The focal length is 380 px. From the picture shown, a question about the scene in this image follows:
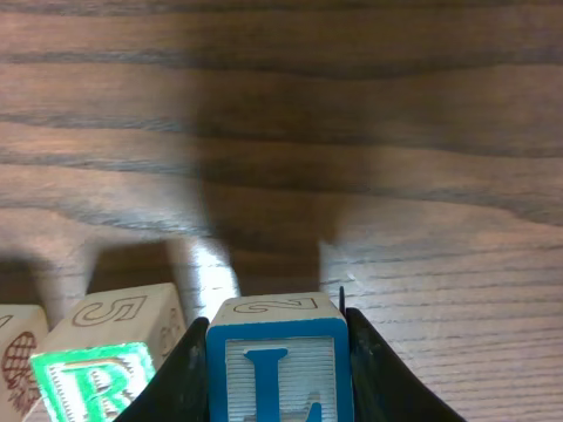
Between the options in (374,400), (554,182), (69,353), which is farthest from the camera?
(554,182)

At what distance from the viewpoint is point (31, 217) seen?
11.1 cm

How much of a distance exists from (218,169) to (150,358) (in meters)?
0.053

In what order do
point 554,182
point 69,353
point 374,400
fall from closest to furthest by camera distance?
1. point 374,400
2. point 69,353
3. point 554,182

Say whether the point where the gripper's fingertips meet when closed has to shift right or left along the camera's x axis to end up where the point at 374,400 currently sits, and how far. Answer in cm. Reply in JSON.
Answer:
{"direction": "right", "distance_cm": 2.0}

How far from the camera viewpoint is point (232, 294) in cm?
12.0

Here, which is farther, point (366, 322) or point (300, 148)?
point (300, 148)

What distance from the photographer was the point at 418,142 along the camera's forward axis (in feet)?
0.355

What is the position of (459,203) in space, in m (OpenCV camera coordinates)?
(0.052, -0.002, 0.114)

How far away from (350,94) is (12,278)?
11.7 centimetres

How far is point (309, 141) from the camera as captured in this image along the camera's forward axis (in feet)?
0.352

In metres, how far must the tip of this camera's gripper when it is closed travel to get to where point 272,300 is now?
0.012

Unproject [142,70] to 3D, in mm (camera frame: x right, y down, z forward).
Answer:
(-37, -38, 101)

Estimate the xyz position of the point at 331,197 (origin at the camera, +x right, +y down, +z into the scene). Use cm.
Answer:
(1.5, -0.4, 11.2)

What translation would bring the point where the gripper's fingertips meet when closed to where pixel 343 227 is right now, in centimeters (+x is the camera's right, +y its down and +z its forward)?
(2.2, -2.9, 2.0)

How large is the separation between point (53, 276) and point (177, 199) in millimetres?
48

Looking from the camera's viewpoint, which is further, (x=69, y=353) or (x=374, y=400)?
(x=69, y=353)

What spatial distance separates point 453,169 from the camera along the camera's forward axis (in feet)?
0.363

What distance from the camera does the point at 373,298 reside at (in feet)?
0.399

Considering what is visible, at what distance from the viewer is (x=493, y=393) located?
133 millimetres

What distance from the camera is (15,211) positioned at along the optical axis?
0.361ft

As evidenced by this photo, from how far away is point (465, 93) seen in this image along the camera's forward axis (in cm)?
10.5

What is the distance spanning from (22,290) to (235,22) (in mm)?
104

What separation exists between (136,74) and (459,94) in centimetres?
8.8

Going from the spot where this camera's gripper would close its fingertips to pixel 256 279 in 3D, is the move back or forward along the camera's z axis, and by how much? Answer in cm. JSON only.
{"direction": "forward", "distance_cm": 2.4}
